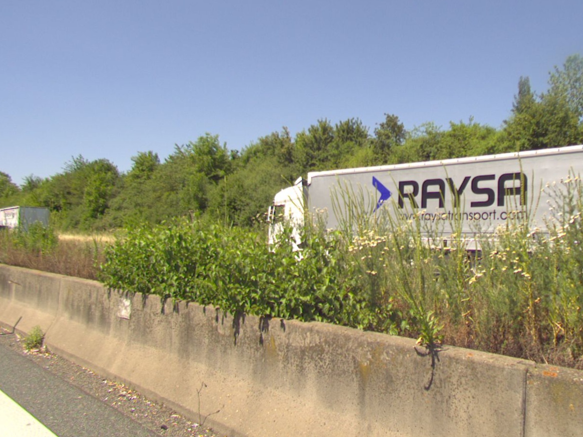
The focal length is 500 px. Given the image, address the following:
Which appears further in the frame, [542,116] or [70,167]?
[70,167]

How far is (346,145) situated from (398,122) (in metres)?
6.29

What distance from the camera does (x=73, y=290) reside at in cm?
612

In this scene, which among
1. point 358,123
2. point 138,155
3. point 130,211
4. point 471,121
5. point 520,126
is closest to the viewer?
point 520,126

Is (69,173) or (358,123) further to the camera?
(69,173)

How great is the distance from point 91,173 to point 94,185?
39.7 feet

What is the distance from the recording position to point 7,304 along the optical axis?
8.05 meters

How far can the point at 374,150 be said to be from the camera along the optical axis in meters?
34.6

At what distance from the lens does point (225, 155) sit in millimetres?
58403

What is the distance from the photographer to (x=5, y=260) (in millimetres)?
8927

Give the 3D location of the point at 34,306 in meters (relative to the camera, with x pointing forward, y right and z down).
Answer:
(7.03, -3.32, 1.12)

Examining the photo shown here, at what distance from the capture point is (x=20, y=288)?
765 centimetres

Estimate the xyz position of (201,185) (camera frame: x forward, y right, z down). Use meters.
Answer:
(50.17, -8.58, -3.18)

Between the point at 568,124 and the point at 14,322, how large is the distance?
1104 inches

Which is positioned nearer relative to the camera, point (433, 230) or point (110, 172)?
point (433, 230)

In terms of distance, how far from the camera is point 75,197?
257ft

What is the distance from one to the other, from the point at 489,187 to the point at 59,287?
12.2 m

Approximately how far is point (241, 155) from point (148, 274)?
58.0m

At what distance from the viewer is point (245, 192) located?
4219 centimetres

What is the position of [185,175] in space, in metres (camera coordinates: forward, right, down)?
(55.13, -11.04, -4.48)

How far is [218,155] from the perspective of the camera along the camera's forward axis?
55.6 m

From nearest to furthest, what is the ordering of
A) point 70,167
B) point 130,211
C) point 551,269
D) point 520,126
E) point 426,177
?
1. point 551,269
2. point 426,177
3. point 520,126
4. point 130,211
5. point 70,167

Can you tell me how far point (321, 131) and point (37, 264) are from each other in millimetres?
34529
